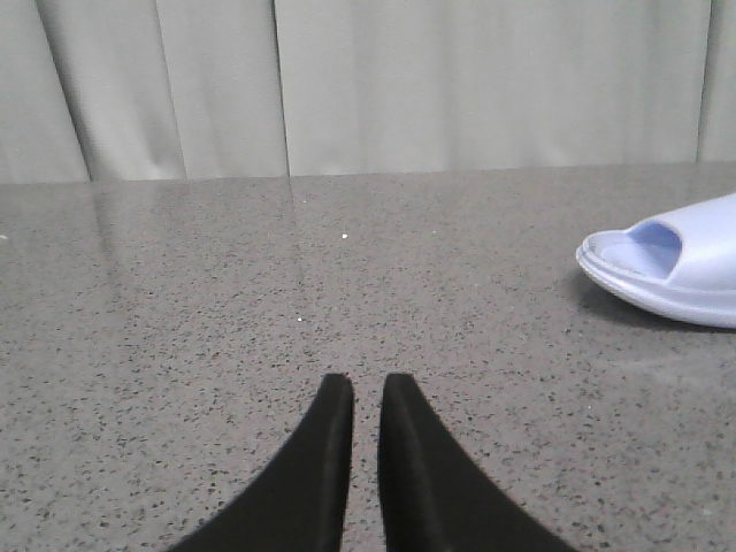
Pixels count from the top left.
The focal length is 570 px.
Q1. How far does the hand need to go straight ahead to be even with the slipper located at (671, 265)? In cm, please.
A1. around 20.5 cm

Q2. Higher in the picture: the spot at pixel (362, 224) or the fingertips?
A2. the spot at pixel (362, 224)

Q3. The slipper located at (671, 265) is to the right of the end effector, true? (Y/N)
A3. Y

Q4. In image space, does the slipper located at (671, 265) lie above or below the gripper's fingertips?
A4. above

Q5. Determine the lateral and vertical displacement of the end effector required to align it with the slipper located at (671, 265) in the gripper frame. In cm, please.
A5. 17.7 cm to the right and 4.9 cm down

